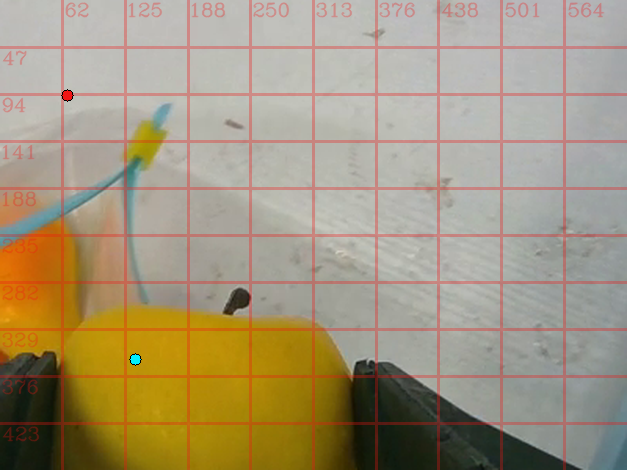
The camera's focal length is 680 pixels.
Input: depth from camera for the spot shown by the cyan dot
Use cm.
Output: 12.4
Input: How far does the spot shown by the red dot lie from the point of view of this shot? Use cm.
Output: 44.4
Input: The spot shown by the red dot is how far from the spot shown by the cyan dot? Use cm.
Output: 36.4
